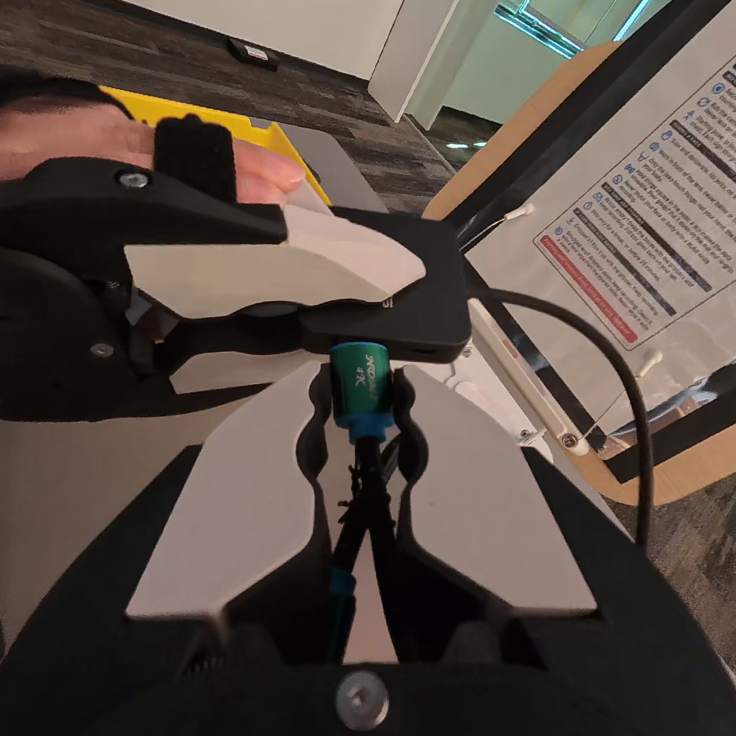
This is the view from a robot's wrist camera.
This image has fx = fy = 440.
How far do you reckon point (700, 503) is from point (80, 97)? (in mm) 2628 mm.
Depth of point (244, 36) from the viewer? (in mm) 2721 mm.
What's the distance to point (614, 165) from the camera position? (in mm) 363 mm.
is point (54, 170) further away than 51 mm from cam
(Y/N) Y.
